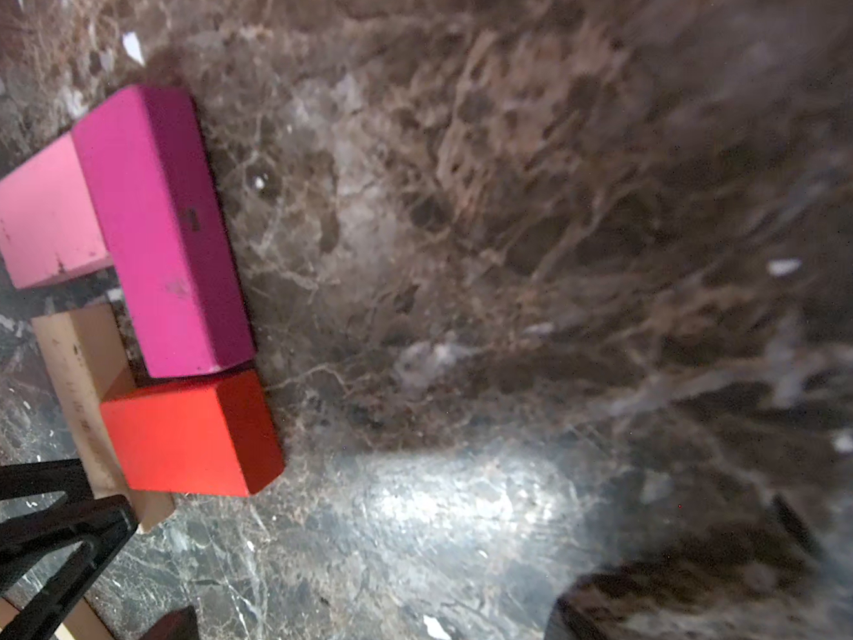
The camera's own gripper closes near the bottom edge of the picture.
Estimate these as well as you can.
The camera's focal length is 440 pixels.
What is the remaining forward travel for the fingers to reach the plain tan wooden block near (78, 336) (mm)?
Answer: The forward offset of the plain tan wooden block near (78, 336) from the gripper's fingertips along the approach axis is 66 millimeters.
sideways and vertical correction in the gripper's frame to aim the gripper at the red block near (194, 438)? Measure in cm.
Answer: The in-plane displacement from the gripper axis to the red block near (194, 438) amounts to 5 centimeters to the left and 2 centimeters up.
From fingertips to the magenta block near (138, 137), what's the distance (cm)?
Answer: The distance separating the magenta block near (138, 137) from the fingertips is 11 centimeters.
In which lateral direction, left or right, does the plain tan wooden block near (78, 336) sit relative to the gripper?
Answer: Compared with the jaws, the plain tan wooden block near (78, 336) is off to the left.
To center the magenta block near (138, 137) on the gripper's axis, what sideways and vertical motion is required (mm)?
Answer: The alignment correction needed for the magenta block near (138, 137) in the end effector's frame is 51 millimeters to the left and 90 millimeters up.
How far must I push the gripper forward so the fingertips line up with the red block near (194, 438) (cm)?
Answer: Along where the gripper points, the separation between its tips and the red block near (194, 438) is 4 centimeters.
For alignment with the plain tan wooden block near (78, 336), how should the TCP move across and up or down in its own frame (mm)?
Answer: Aligning the claw with the plain tan wooden block near (78, 336) in gripper coordinates takes 92 millimeters to the left and 39 millimeters up.
